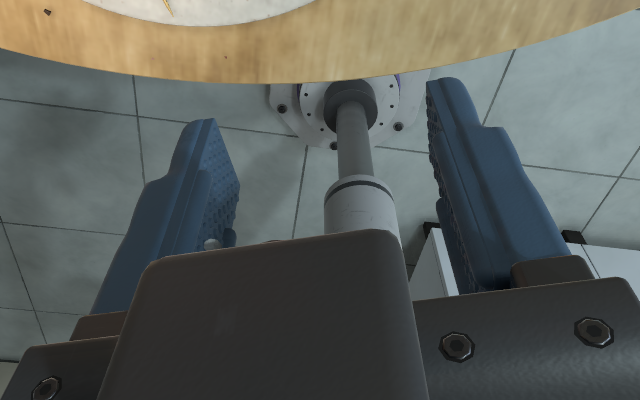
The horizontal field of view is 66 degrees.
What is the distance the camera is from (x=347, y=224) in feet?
2.32

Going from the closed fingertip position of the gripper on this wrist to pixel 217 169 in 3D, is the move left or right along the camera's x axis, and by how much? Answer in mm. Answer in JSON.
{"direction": "left", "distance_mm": 32}

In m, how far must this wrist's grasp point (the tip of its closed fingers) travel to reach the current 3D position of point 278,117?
1.10

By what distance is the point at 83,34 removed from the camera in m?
0.34

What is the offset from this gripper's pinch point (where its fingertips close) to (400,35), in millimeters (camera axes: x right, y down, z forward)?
(53, -93, 180)

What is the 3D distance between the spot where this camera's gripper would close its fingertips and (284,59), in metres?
0.21

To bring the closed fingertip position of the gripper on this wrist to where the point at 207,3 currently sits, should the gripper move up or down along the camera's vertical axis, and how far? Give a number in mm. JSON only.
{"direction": "up", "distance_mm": 107}

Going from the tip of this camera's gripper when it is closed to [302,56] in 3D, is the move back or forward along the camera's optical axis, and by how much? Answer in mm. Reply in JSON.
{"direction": "forward", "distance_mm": 190}

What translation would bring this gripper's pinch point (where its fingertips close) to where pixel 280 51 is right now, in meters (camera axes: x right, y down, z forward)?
(-0.029, -0.084, 0.188)

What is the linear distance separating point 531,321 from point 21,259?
1.82m

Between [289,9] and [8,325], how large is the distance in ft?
6.42

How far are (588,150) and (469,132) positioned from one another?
1370 mm

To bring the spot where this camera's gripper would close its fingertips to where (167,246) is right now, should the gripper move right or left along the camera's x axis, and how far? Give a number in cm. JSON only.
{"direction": "left", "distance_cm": 3.6}

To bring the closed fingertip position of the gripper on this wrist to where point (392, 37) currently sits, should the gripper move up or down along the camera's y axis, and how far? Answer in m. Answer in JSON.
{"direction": "up", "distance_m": 0.091}

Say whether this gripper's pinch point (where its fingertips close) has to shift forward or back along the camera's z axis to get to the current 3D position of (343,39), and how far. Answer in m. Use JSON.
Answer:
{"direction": "forward", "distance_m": 0.182}

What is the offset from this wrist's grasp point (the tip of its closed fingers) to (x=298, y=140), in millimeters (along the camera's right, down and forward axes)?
(-58, -135, 1129)

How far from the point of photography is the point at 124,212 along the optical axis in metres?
1.45

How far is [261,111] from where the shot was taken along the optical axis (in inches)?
48.42

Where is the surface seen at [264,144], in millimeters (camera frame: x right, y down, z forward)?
(-146, -146, 1294)

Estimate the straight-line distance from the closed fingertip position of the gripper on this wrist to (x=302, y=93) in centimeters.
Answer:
94.4
